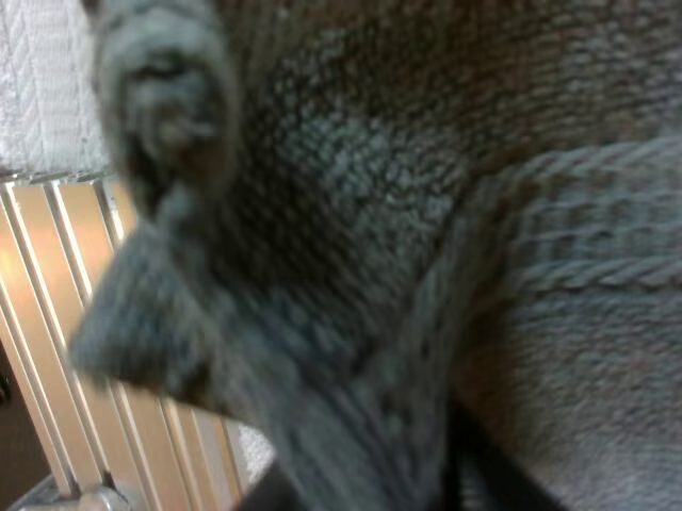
Q1. Tell me the distance from the camera to the spot at (11, 154).
A1. 155 millimeters

Q2. In three-dimensional space, how far apart are the spot at (1, 178) and the spot at (11, 154)?
A2. 8 millimeters

Q3. Please tell me the depth of the spot at (1, 178) as seen from the camera.
A3. 159 millimeters

Q4. Give the depth of the spot at (48, 56) relative to the camera.
A4. 140 millimeters

Q5. the depth at the spot at (50, 132)?
A5. 148 millimeters

